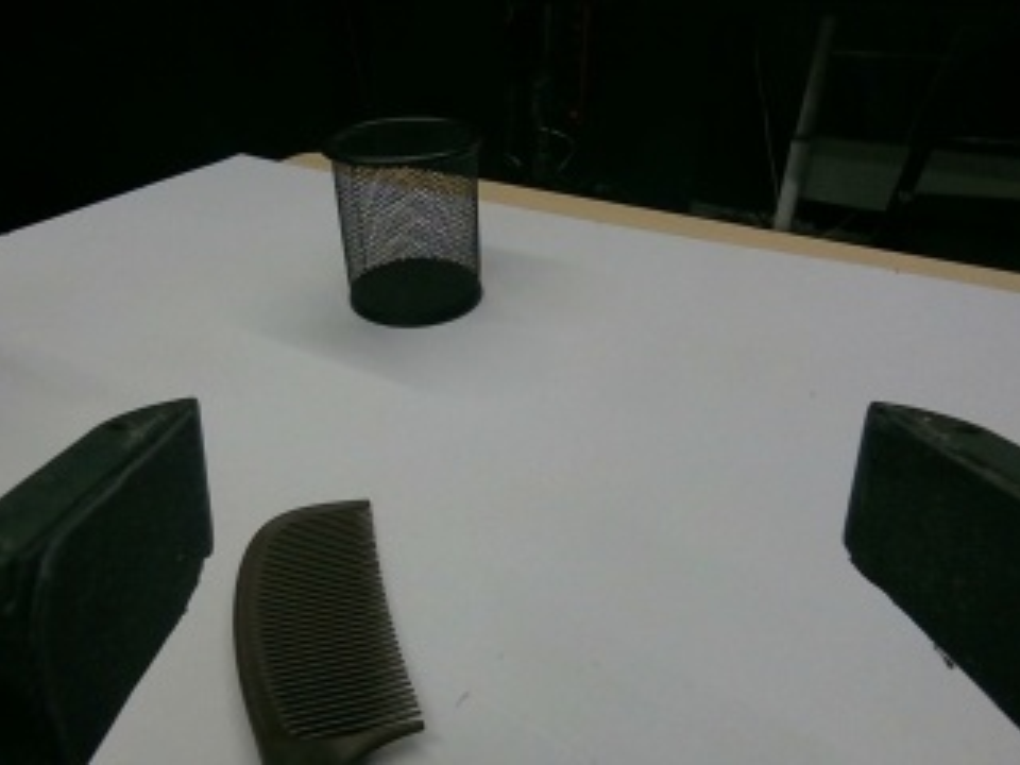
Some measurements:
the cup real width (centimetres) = 7.4
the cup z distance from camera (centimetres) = 34.8
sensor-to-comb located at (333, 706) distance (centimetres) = 20.2
